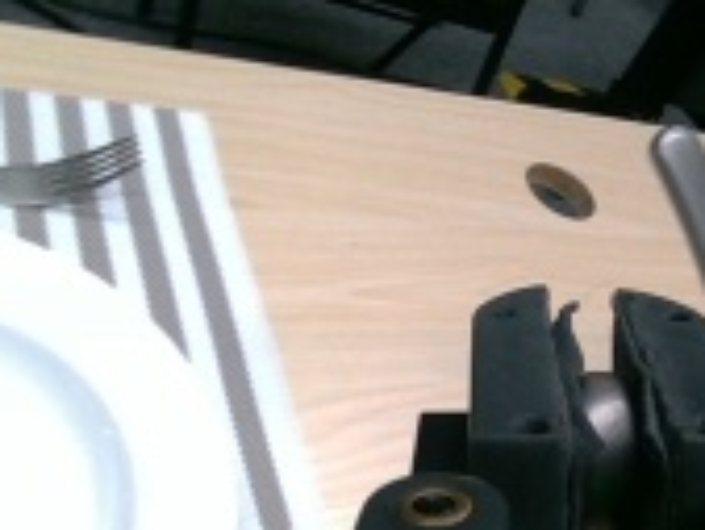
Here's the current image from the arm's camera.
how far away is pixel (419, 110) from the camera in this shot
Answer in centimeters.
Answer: 56.1 centimeters
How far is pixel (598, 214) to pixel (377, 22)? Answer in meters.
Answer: 1.386 meters
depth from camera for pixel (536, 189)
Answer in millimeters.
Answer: 550 millimeters
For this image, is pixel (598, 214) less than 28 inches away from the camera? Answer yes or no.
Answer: Yes
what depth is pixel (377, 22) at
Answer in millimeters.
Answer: 1863 millimeters
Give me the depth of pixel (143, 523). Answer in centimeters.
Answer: 29.5 centimeters
